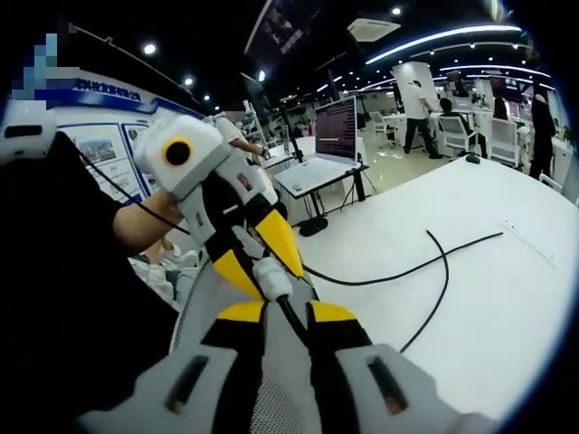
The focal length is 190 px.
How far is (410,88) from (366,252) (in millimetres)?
3919

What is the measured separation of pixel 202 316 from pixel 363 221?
21.39 inches

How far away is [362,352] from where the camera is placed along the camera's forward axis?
0.175ft

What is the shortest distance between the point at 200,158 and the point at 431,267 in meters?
0.474

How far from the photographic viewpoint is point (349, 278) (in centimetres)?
41.7

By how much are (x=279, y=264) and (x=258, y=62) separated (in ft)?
15.356

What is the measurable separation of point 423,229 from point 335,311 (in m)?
0.505

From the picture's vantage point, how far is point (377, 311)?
0.311 metres

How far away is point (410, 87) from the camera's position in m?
2.453

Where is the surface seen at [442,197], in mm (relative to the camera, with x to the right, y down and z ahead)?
(560, -76, 524)

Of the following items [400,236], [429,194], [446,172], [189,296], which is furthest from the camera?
[446,172]

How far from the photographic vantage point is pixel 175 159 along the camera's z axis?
140mm

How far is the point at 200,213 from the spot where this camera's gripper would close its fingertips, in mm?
115

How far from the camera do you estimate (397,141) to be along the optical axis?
13.350 feet

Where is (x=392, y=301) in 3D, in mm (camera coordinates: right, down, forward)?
(207, 167, 316)

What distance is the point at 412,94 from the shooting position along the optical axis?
8.161 ft

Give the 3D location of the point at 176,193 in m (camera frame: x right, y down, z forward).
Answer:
(-0.109, -0.024, 0.163)

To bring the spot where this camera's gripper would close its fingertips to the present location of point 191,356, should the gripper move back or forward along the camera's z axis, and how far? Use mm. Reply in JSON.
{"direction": "back", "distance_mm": 74}

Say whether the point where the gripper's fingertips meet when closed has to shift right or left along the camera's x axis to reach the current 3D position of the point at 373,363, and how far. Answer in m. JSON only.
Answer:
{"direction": "right", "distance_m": 0.026}

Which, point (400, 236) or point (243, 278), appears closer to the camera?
point (243, 278)

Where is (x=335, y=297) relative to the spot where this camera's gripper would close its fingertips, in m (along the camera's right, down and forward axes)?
(0.097, 0.111, 0.256)

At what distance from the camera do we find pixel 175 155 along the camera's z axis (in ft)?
0.450

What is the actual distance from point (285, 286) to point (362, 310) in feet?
0.967

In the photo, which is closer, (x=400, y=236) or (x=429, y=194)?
(x=400, y=236)

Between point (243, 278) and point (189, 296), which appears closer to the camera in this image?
point (243, 278)

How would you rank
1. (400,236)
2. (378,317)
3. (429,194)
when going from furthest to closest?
(429,194), (400,236), (378,317)

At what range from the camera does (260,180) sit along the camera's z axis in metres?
0.157
